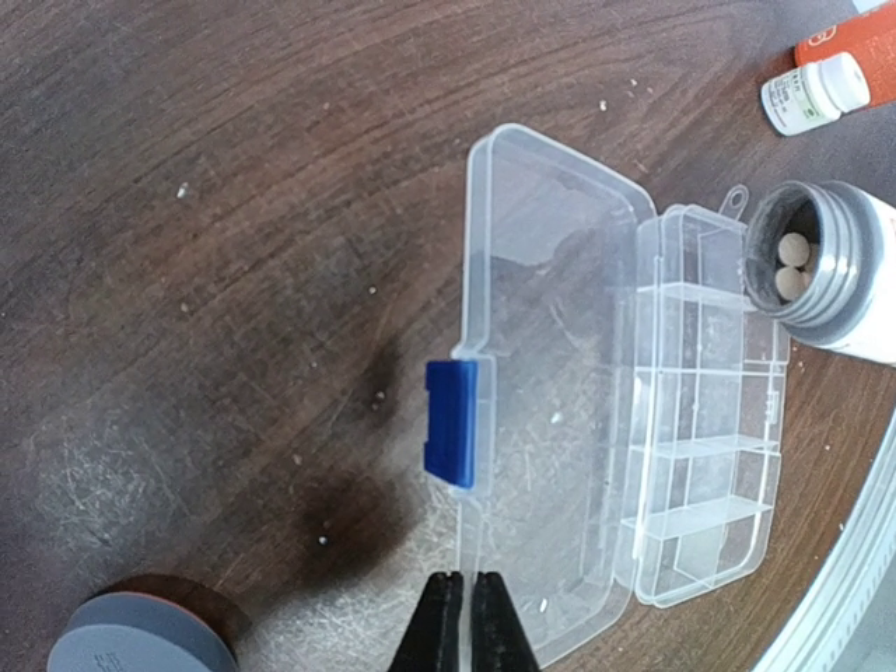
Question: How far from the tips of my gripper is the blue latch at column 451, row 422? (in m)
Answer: Estimated at 0.039 meters.

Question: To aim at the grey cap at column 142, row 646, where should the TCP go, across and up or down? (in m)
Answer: Move 0.073 meters left and 0.005 meters down to align with the grey cap at column 142, row 646.

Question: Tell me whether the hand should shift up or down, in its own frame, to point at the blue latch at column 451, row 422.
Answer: In the gripper's own frame, pointing straight at the blue latch at column 451, row 422 requires the gripper to move up.

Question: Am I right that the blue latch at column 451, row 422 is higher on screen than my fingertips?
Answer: Yes.

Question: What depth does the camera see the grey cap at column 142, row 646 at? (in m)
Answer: I'd estimate 0.075 meters.

